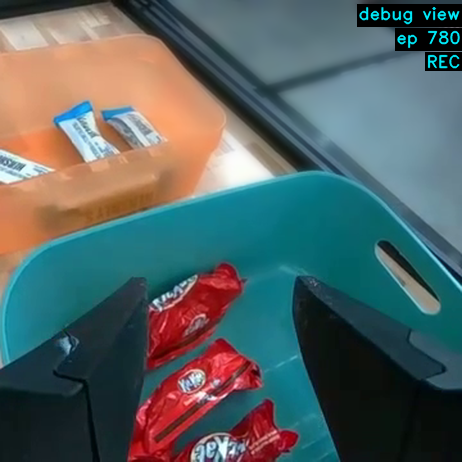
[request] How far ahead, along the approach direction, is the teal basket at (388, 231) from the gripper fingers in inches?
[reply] 4.8
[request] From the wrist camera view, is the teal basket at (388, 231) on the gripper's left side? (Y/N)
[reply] N
